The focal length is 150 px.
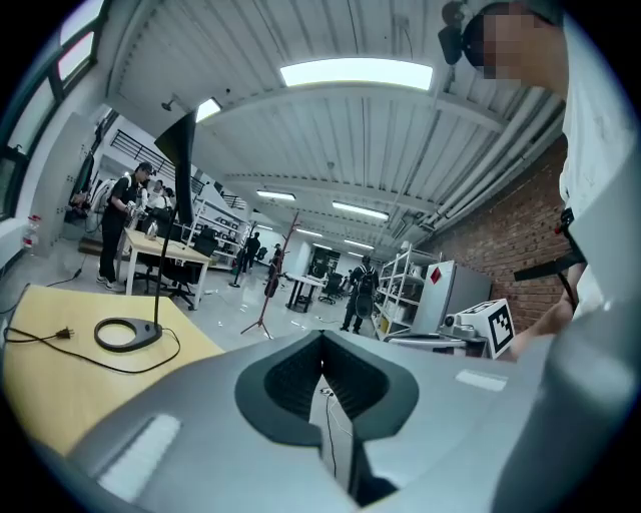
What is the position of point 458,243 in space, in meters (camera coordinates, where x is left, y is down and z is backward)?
(-2.225, -0.197, -1.929)

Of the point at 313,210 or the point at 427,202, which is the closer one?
the point at 427,202

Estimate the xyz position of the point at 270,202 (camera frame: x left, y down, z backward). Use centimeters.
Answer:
(155.9, -172.6, -463.2)

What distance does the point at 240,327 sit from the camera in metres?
1.828

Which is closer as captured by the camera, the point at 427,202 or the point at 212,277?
the point at 427,202

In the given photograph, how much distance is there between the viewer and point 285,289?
5.224 m

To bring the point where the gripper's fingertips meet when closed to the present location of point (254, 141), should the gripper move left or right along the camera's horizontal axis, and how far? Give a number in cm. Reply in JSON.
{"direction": "left", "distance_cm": 117.8}

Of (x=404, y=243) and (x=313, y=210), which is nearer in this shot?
(x=404, y=243)

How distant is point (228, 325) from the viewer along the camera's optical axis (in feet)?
5.725

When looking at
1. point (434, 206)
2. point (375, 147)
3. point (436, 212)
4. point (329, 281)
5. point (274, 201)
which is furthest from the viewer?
point (329, 281)

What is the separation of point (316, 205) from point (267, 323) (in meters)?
3.447

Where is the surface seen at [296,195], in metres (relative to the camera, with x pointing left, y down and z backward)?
(0.635, -1.726, -4.138)

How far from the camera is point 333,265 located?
17.938 ft

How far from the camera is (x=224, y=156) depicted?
2.899 metres

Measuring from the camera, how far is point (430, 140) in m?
1.294

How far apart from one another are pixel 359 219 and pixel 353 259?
60.63 inches

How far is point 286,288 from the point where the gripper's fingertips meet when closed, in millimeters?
5501

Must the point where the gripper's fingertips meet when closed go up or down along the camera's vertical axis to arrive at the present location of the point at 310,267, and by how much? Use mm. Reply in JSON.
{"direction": "down", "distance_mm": 349}

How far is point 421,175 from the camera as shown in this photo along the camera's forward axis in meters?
1.920

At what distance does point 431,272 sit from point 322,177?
2.621 m

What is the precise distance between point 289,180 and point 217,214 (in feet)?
8.398

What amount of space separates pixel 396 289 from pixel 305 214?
11.760 feet

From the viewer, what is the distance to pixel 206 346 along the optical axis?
389 millimetres

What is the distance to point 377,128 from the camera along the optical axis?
1.460 m

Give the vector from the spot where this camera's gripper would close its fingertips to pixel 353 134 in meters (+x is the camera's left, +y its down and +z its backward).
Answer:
(-0.442, -1.673, -1.570)

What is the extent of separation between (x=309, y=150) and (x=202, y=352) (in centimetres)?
280.3

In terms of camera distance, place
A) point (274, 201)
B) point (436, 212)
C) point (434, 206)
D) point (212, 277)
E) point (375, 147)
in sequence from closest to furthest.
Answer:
point (375, 147)
point (436, 212)
point (434, 206)
point (212, 277)
point (274, 201)
